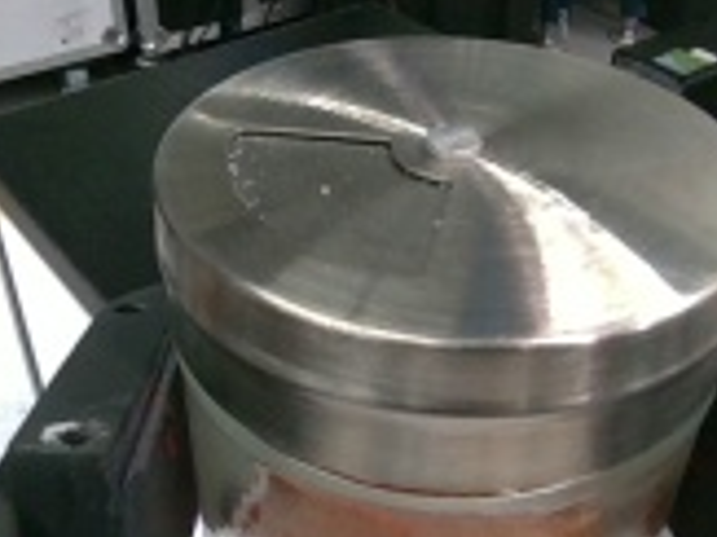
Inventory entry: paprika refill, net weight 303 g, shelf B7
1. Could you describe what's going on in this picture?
A round container with a shiny brushed-metal lid fills most of the view, with something reddish-orange showing through its clear body. A dark part with a hole in it sits close beside the container on the left. Behind them are a dark surface and some blurry equipment, including a pale case with metal edges.
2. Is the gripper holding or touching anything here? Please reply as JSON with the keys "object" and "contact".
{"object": "clear container with a metal lid", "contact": "unclear; a dark part is close beside it, but a grip can't be confirmed"}
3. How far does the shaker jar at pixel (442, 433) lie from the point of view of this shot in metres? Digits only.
0.058
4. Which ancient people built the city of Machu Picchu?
Machu Picchu was built by the Inca in the 15th century.
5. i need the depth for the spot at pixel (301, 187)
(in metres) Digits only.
0.069
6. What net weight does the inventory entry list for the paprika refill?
303 g
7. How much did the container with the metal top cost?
I can't tell its price from a photo.
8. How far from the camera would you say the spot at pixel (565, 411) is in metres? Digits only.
0.058
